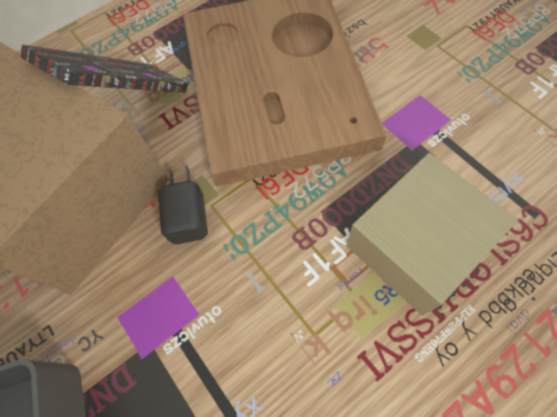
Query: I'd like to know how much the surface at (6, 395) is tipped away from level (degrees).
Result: 0 degrees
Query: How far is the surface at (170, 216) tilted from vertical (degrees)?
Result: 88 degrees
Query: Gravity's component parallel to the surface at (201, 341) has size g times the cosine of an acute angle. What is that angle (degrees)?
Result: 90 degrees
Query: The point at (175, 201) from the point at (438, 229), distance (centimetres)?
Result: 17 centimetres
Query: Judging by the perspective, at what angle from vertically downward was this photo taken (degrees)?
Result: 25 degrees
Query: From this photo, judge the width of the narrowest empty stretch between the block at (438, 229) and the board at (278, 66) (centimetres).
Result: 4 centimetres
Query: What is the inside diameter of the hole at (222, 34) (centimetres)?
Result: 3 centimetres
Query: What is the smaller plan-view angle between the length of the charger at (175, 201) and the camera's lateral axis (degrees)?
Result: 79 degrees
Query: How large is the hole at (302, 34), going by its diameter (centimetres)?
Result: 5 centimetres
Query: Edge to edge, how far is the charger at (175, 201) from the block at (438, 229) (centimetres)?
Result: 10 centimetres
